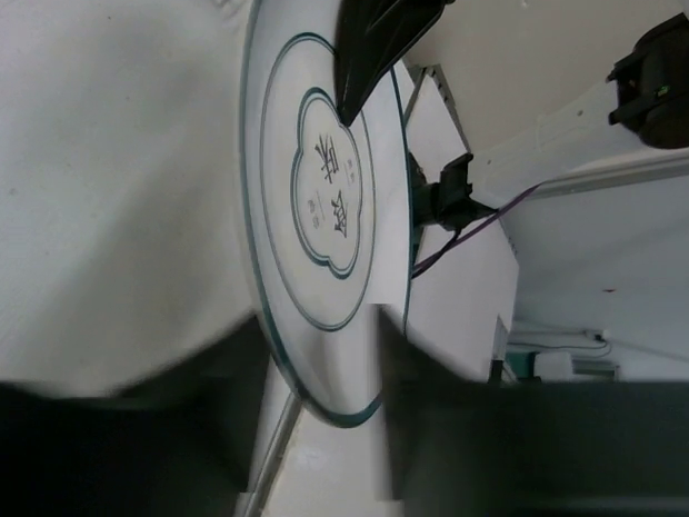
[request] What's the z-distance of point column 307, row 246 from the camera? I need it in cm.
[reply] 14.4
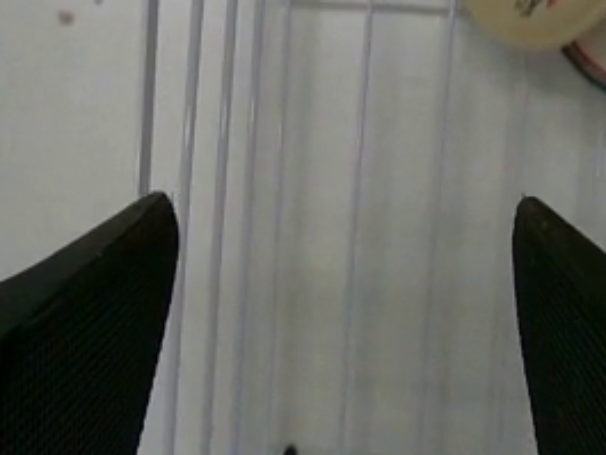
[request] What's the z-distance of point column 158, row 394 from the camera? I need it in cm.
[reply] 39.3
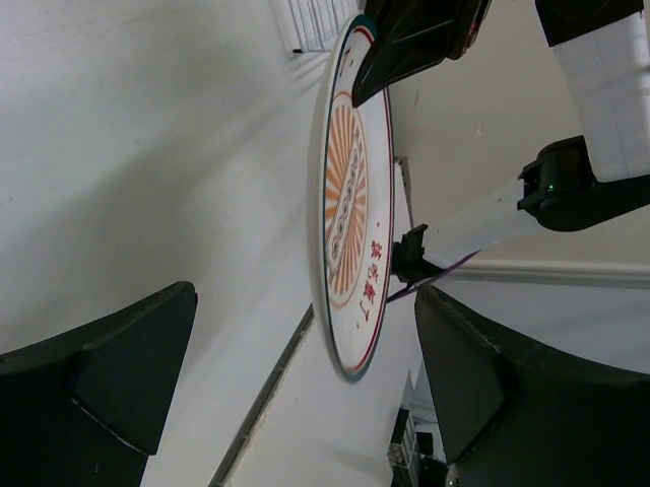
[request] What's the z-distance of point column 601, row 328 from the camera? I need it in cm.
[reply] 98.9
